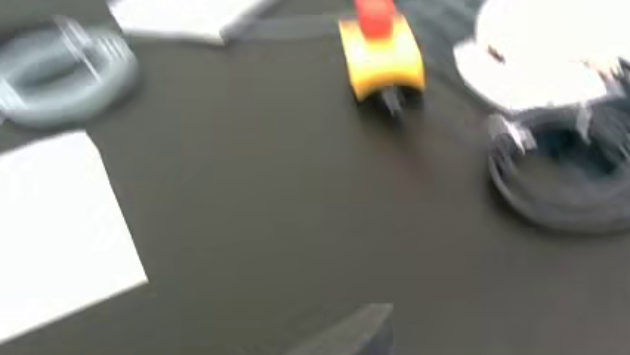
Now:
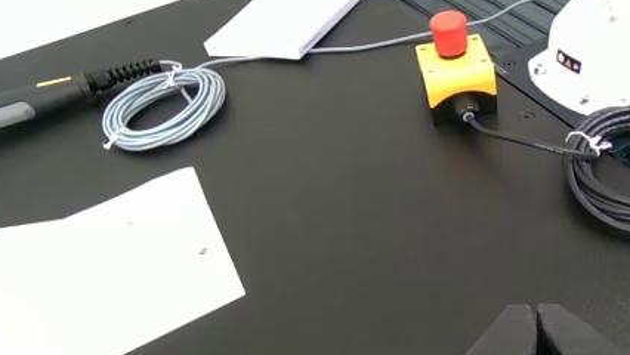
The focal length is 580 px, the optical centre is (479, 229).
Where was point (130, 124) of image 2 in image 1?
[24, 94]
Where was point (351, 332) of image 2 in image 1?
[258, 317]
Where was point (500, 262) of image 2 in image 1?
[418, 251]
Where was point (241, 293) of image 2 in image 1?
[143, 279]
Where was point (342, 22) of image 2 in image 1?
[271, 10]
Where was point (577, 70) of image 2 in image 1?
[502, 60]
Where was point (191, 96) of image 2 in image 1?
[97, 70]
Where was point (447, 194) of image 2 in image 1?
[368, 182]
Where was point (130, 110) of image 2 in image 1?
[24, 79]
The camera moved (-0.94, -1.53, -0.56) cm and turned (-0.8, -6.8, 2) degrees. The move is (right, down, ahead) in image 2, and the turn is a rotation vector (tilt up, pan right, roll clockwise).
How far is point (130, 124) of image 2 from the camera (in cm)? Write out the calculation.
Same point in image 1: (24, 94)
Lens distortion: too large to triangulate
Estimated depth ≈ 67.0 cm
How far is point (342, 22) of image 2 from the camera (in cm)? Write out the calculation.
Same point in image 1: (271, 10)
Lens distortion: small
Corrected for the turn = (271, 10) rotated by (0.8, 6.8, -2) degrees = (338, 15)
Shift in y = 15 - 22 = -7 px, too small to triangulate
Estimated depth ≈ 79.8 cm
